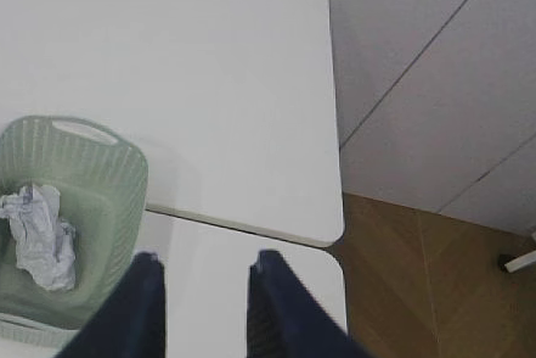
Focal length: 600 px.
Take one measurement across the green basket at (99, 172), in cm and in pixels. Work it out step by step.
Actual size ≈ 21.8 cm
Edge pixels: (4, 336), (90, 122)
Size in the image = √((90 − 4)² + (336 − 122)²) = 231 px
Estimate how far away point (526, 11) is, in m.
1.118
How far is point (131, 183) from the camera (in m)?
0.631
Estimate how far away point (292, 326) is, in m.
0.087
